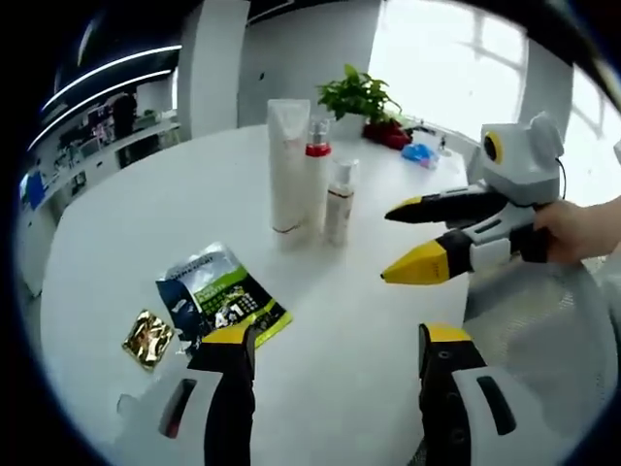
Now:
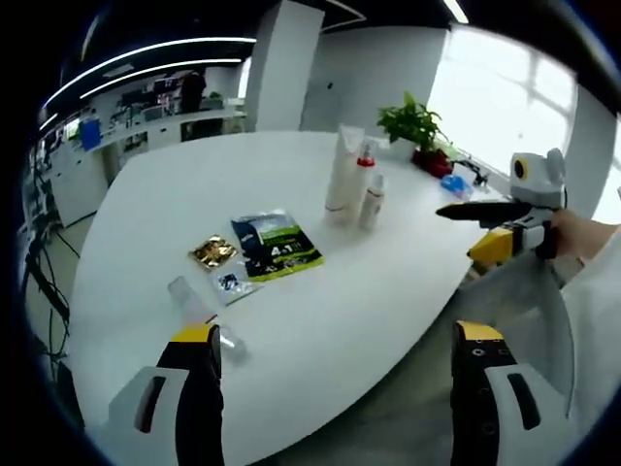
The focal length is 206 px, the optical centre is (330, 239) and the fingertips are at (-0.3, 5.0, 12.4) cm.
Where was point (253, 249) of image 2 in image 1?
[191, 325]
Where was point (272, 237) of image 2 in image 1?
[210, 296]
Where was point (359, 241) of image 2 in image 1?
[330, 264]
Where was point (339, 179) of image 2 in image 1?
[282, 183]
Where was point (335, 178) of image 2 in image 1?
[276, 183]
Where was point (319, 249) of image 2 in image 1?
[279, 299]
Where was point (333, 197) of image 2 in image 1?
[279, 213]
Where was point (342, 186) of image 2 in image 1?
[289, 193]
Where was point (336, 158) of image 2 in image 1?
[271, 153]
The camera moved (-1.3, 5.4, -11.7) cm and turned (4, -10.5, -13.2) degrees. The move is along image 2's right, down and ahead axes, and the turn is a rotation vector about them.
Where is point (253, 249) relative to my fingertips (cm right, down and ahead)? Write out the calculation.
Match in image 1: (191, 325)
Lens distortion: too large to triangulate
Depth ≈ 30.3 cm
Right of the camera ≈ -11.9 cm
Down from the camera ≈ 1.7 cm
Offset = (right, down, depth) - fingertips = (-11.9, 1.7, 30.3) - (-0.3, 5.0, 12.4) = (-11.6, -3.3, 17.9) cm
Between the fingers? no
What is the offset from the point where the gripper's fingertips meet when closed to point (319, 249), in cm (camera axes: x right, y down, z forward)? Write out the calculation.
Match in image 1: (279, 299)
Lens distortion: small
Without the rotation = (279, 299) rotated by (-4, 10.5, 13.2) degrees = (303, 304)
Shift in y = 304 - 249 = 55 px
Pixels from centre = 304 - 239 = 65 px
Depth = (focal length × move down - pixels from centre × move ahead) / shift = (206 × 5.4 - 65 × (-11.7)) / 55 = (1112.4 - (-760.5)) / 55 = 1872.9 / 55 = 34.1 cm
Right of the camera = (x - centre x) × depth / focal length = (319 - 330) × 34.1 / 206 = -1.8 cm
Down from the camera = (y - centre y) × depth / focal length = (249 - 239) × 34.1 / 206 = 1.7 cm
Offset = (right, down, depth) - fingertips = (-1.8, 1.7, 34.1) - (-0.3, 5.0, 12.4) = (-1.5, -3.3, 21.7) cm
Between the fingers? no
